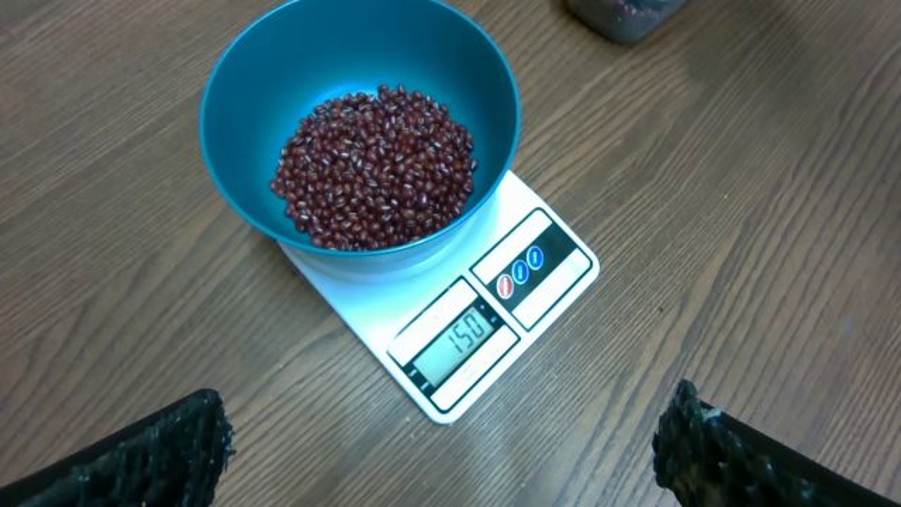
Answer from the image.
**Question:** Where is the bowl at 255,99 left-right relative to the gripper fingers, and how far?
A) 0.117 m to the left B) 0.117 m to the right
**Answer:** A

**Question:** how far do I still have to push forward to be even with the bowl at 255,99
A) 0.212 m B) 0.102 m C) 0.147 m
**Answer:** A

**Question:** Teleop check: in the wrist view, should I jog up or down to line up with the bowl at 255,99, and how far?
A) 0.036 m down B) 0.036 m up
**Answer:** B

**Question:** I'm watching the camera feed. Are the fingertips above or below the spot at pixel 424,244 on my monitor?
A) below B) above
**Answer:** A

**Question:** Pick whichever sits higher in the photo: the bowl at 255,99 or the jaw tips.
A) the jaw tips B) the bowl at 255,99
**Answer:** B

